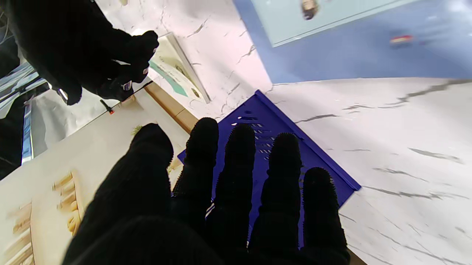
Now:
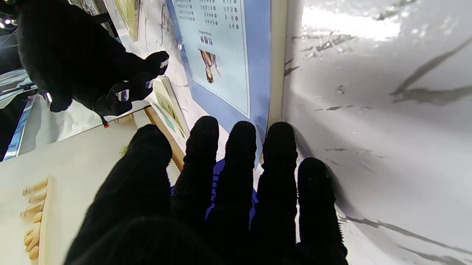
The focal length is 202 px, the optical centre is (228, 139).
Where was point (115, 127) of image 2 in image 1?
[120, 111]
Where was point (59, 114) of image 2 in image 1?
[61, 113]
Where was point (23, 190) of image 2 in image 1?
[51, 185]
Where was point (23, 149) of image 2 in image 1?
[36, 152]
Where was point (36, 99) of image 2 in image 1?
[33, 103]
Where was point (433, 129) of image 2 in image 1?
out of view
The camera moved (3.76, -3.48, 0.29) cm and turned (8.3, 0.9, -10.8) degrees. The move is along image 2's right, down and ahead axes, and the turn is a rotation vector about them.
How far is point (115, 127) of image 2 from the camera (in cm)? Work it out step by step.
In image 1: (120, 111)
Lens distortion: small
Corrected for the turn = (120, 111) rotated by (-8.3, -0.9, 10.8) degrees = (122, 120)
Shift in x = 122 − 115 = 7 px, too small to triangulate
Estimated depth ≈ 107.7 cm
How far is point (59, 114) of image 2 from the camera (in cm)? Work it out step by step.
In image 1: (61, 113)
Lens distortion: small
Corrected for the turn = (61, 113) rotated by (-8.3, -0.9, 10.8) degrees = (64, 111)
Shift in x = 64 − 59 = 5 px, too small to triangulate
Estimated depth ≈ 224.5 cm
